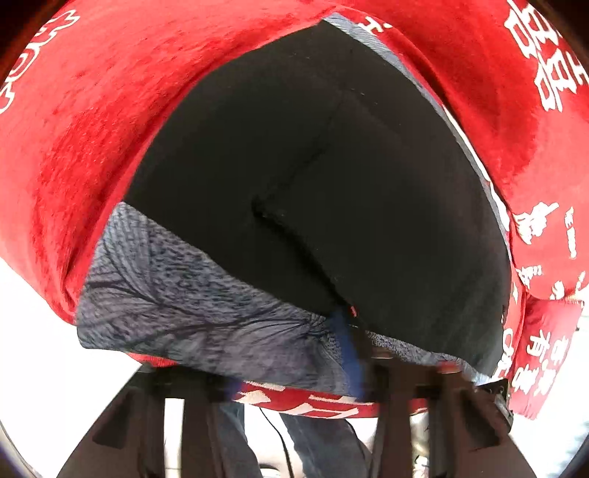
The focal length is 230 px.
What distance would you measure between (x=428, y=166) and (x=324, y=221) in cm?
12.4

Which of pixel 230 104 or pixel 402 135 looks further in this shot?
pixel 402 135

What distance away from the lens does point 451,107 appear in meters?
0.251

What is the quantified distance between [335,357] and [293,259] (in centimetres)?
6.0

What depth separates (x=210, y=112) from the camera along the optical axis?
10.0cm

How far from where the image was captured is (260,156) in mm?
109

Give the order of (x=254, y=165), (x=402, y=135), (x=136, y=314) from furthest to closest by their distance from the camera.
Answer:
1. (x=402, y=135)
2. (x=254, y=165)
3. (x=136, y=314)

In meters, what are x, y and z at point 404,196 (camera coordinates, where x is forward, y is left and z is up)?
(0.147, -0.078, 0.037)

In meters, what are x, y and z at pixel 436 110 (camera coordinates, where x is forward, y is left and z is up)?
(0.199, -0.173, 0.169)

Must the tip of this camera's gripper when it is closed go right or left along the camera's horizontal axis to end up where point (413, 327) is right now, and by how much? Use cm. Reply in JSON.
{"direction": "right", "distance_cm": 9.2}

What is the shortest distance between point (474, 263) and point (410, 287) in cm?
12.6

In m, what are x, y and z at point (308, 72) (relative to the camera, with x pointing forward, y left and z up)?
(0.123, -0.008, 0.123)

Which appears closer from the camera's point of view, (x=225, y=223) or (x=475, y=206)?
(x=225, y=223)

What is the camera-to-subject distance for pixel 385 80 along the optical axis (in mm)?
157

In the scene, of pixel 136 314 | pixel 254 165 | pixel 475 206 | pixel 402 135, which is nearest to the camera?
pixel 136 314

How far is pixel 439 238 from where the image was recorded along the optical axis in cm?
16.3

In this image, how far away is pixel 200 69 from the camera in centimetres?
11.6

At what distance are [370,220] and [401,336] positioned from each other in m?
0.092

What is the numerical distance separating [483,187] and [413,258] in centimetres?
25.3

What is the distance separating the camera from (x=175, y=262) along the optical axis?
0.093 meters

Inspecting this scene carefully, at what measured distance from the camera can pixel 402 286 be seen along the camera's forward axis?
0.143 meters

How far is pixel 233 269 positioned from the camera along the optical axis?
10.3 centimetres

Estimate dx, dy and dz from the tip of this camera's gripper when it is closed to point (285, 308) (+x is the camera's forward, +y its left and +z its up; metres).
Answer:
(-0.019, 0.005, 0.004)

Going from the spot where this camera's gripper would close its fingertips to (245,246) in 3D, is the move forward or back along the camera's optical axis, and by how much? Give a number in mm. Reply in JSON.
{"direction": "back", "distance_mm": 26}

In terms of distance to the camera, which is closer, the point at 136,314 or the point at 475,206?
the point at 136,314

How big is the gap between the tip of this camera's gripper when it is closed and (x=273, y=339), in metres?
0.030

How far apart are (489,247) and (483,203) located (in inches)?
2.56
